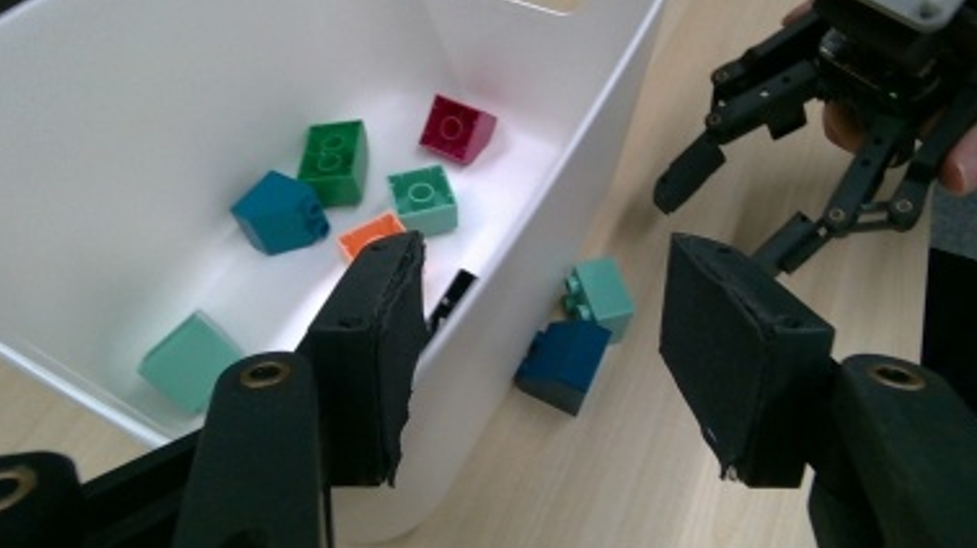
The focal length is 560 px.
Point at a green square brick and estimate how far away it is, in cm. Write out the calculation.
Pixel: (337, 148)
Endpoints: (301, 164), (365, 164)
Apparent size = 365 - 301 = 64 px
True size ≈ 3.6 cm
Distance from the camera = focal length · true size / apparent size = 560 · 3.6 / 64 = 31.5 cm
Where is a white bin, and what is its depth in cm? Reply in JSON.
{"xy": [143, 89], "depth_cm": 22.6}
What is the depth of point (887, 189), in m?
0.335
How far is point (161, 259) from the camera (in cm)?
26.2
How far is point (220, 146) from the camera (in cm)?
27.2
